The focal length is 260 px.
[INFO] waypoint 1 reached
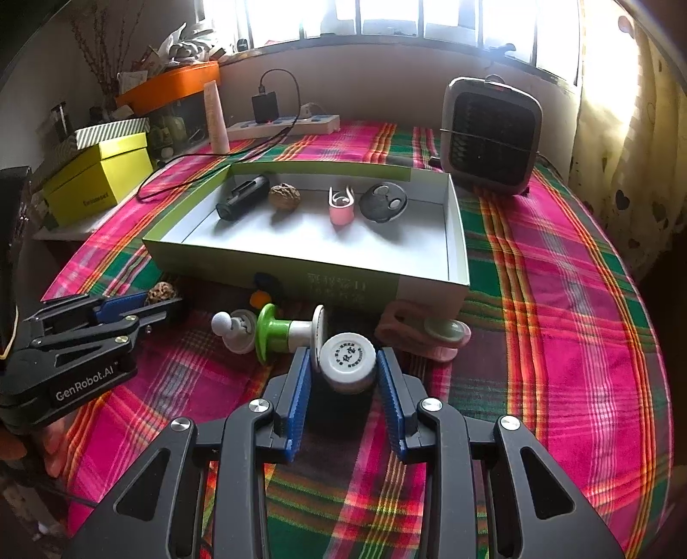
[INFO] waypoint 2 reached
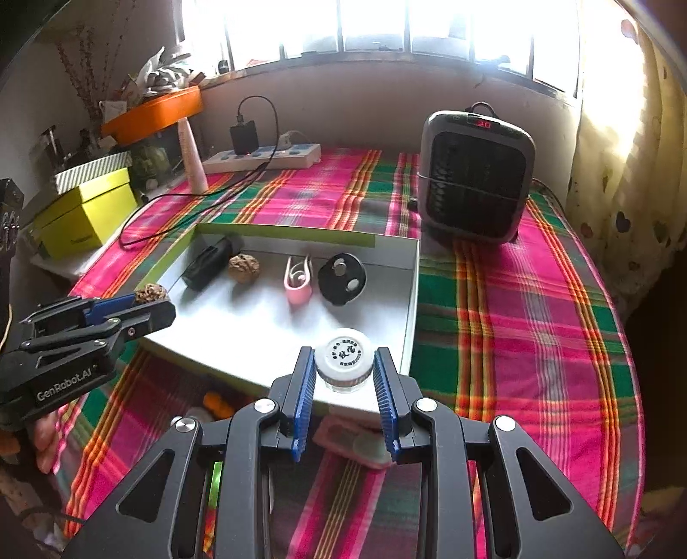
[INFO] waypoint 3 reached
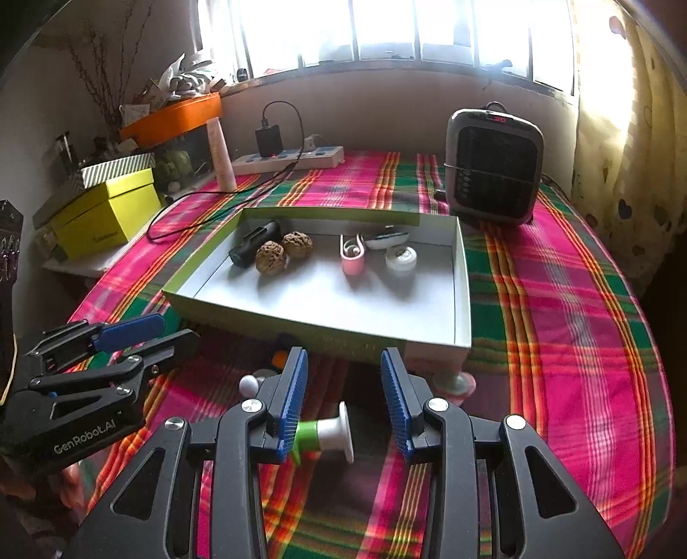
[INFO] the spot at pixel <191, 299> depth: 18.2 centimeters
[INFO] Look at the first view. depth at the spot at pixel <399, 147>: 37.0 centimeters
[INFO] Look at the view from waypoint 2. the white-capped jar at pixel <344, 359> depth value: 11.2 centimeters
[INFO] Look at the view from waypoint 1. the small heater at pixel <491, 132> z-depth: 21.6 centimeters
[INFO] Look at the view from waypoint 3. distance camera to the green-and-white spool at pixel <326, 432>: 11.7 centimeters
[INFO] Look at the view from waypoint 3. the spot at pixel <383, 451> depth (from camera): 12.9 centimeters
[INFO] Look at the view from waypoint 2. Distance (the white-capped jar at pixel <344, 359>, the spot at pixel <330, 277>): 10.8 centimeters
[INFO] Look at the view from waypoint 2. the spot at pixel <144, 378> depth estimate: 17.2 centimeters
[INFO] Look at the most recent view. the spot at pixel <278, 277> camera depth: 24.3 centimeters
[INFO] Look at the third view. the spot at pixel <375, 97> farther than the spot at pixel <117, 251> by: 12.6 centimeters
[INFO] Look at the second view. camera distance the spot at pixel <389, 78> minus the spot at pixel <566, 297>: 20.8 centimeters
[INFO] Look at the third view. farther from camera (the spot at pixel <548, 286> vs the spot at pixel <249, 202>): the spot at pixel <249, 202>
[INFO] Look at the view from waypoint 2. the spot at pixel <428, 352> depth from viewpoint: 18.0 centimeters
